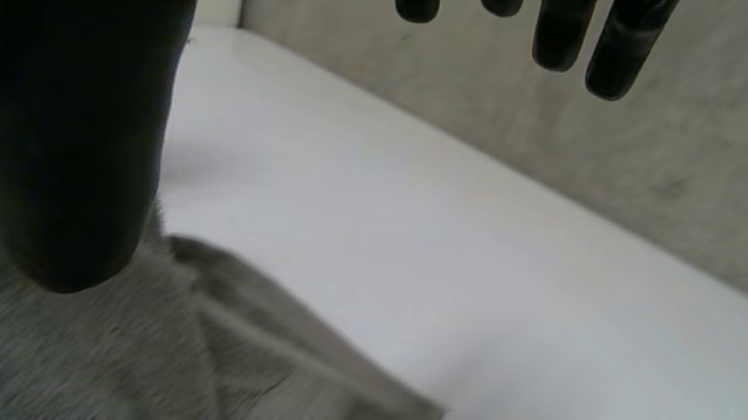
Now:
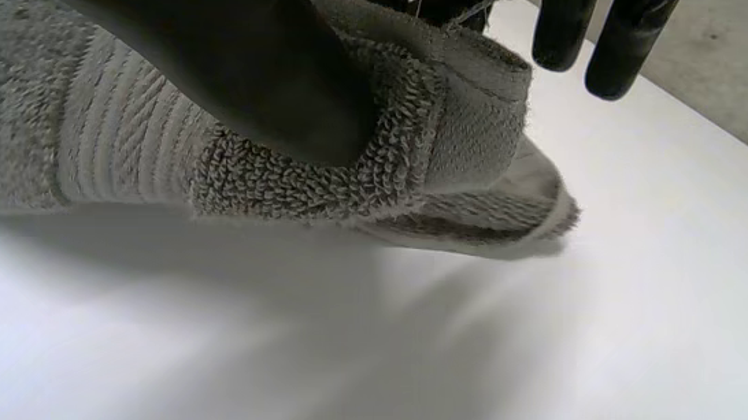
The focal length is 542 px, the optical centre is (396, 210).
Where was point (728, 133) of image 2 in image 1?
[711, 277]
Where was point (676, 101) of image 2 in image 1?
[652, 249]
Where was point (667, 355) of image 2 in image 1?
out of view
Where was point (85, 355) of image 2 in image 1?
out of view
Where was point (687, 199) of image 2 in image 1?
[684, 396]
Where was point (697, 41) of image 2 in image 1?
[662, 188]
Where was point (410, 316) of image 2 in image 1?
out of view
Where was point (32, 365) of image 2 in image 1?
out of view
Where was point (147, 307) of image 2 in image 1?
out of view
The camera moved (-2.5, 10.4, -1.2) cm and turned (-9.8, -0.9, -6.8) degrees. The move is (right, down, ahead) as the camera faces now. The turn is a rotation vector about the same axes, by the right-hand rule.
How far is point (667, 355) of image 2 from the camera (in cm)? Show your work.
Match in image 1: out of view, so can't triangulate
Depth by eye ≈ 29.0 cm
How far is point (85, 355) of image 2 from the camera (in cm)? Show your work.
Match in image 1: out of view, so can't triangulate
Depth by eye ≈ 19.8 cm
